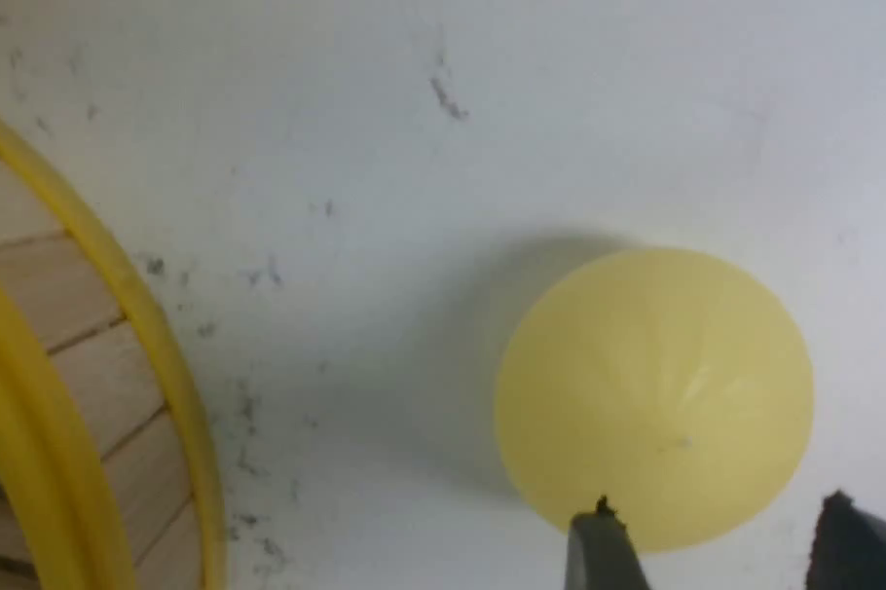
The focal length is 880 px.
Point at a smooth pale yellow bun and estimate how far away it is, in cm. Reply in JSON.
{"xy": [654, 378], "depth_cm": 14.7}
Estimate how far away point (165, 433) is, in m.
0.172
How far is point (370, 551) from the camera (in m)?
0.195
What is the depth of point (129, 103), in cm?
18.0
